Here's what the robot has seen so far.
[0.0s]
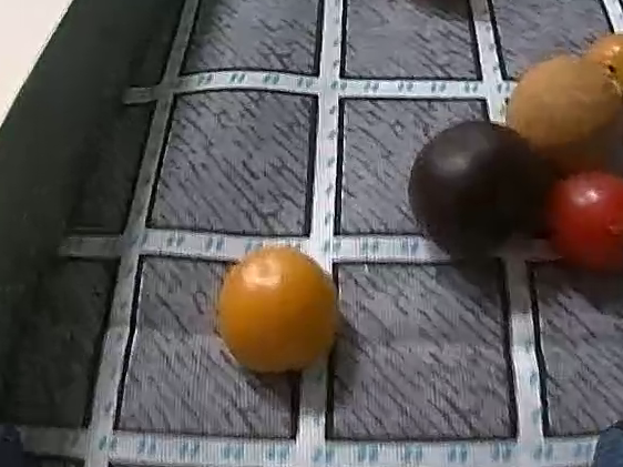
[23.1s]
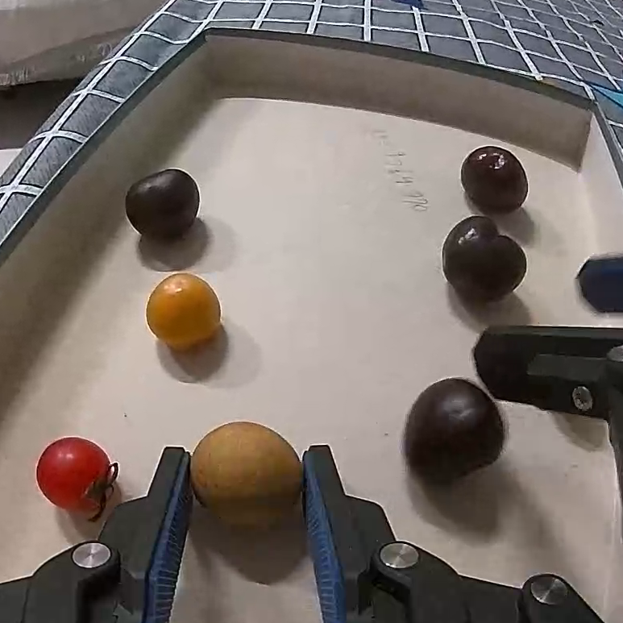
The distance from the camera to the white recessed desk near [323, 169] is 20.1 cm.
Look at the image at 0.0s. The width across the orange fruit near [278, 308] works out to 2.1 cm.
